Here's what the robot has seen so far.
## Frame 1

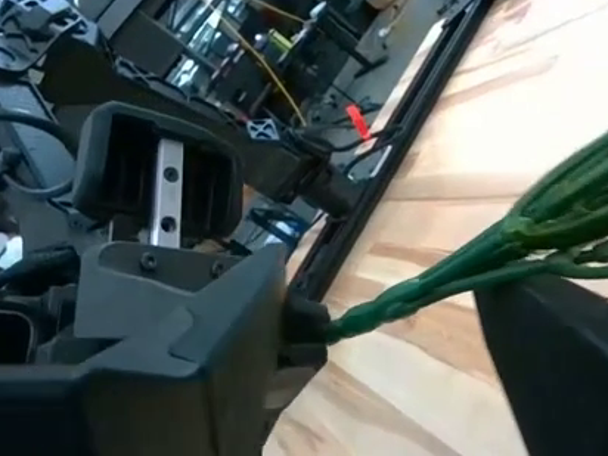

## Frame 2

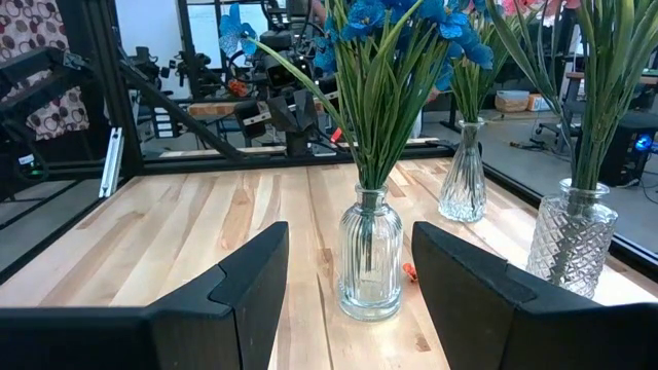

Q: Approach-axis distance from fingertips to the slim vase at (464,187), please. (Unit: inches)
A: 14
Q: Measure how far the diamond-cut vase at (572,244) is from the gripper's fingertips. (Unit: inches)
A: 10
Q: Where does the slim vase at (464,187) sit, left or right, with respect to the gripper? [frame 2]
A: right
